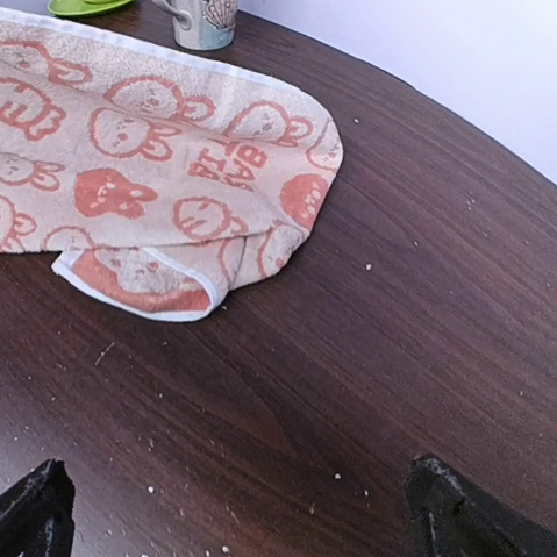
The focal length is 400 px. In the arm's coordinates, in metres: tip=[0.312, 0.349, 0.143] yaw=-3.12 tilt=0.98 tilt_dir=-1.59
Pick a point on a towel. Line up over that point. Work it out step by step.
Towel: pixel (176, 172)
Where the gripper would land: (227, 493)
Gap right in the image ≈ -0.039 m
Gap up in the image ≈ 0.211 m
Image right, in the arm's axes = (cos(yaw), sin(yaw)) = (cos(-3.12), sin(-3.12)) = (-1.000, -0.022)
Image up, in the arm's axes = (-sin(yaw), cos(yaw)) = (0.022, -1.000)
Move = gap right * image right + gap up * image up = -0.039 * (-1.000, -0.022) + 0.211 * (0.022, -1.000) = (0.044, -0.210) m
New position = tip + move = (0.312, 0.349) + (0.044, -0.210) = (0.356, 0.139) m
Distance to move = sqrt(0.044^2 + (-0.210)^2) = 0.215 m
Already lined up (within 0.02 m)? 0.215 >= 0.02, so no
